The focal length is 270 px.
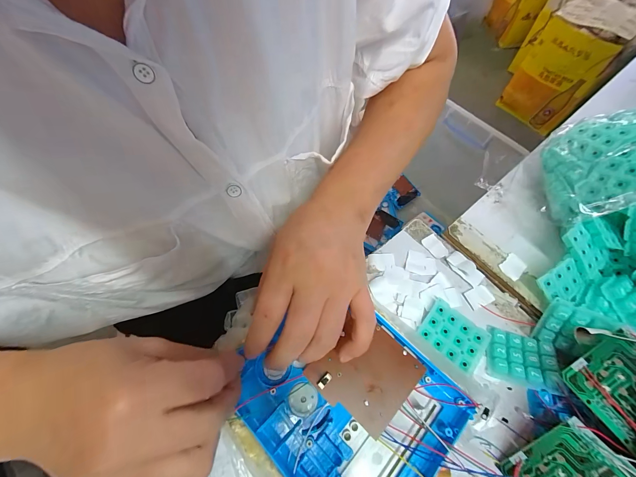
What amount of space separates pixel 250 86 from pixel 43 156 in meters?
0.124

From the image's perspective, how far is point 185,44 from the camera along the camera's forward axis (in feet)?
0.513

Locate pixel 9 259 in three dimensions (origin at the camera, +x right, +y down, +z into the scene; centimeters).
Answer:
(-20.2, 1.4, 17.8)

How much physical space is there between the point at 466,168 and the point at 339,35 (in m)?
0.899

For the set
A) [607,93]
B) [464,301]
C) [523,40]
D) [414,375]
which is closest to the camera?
[414,375]

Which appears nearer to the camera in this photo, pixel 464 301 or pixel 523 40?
pixel 464 301

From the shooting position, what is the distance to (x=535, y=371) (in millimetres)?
246

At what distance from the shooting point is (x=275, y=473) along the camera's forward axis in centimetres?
19.2

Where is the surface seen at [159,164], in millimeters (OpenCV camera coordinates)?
(-105, -49, 180)

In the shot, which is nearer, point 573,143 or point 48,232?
point 48,232

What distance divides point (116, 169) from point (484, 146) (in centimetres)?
101.7

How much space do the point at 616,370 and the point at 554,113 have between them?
4.874 ft

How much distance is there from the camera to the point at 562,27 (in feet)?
3.515

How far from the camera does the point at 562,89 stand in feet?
3.810

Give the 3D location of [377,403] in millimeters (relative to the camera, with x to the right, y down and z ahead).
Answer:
(47, 130, 214)

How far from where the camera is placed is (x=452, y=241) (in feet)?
1.038

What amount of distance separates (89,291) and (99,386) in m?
0.107

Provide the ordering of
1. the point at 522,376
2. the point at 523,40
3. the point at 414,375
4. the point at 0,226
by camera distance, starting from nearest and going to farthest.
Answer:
the point at 0,226 < the point at 414,375 < the point at 522,376 < the point at 523,40

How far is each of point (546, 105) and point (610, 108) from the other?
3.445 ft

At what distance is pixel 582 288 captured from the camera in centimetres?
26.7

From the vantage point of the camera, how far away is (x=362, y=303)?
0.202 meters

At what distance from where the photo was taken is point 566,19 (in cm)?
105.6

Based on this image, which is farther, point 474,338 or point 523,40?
point 523,40
